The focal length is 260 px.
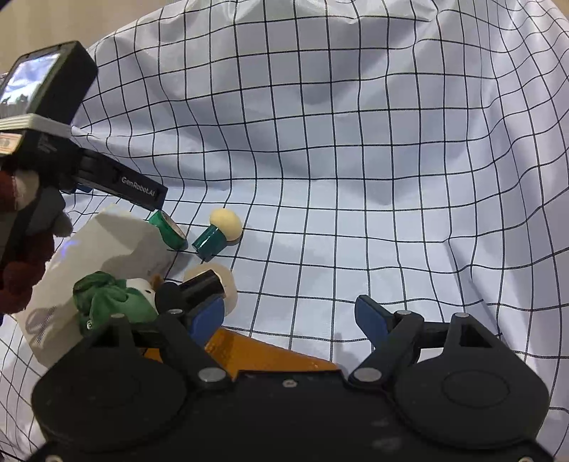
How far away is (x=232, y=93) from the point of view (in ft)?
0.90

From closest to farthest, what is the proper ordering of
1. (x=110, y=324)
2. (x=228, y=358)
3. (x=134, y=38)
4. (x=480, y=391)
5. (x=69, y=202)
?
(x=480, y=391) < (x=110, y=324) < (x=228, y=358) < (x=134, y=38) < (x=69, y=202)

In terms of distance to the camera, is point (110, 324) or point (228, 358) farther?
point (228, 358)

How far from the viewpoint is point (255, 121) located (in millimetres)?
292

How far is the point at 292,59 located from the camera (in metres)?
0.25

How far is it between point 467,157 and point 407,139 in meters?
0.08

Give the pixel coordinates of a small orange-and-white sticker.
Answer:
(7,143)

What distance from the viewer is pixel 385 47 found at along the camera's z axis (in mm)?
229

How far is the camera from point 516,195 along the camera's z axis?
0.627 ft

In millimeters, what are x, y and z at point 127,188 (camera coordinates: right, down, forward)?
(-111, -31, 153)

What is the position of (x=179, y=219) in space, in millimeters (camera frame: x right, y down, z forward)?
(-143, -19, 316)

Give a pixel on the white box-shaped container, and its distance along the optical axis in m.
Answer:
(89, 256), 0.201 m

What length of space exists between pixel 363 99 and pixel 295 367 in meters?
0.28

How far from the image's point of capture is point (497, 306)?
17.6 cm

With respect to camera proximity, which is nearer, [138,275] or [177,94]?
[138,275]

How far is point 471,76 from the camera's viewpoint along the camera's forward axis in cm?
21.9

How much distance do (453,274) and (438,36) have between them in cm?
26.4

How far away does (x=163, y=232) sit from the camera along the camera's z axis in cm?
24.6

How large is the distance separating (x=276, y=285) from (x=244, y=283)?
0.03 m
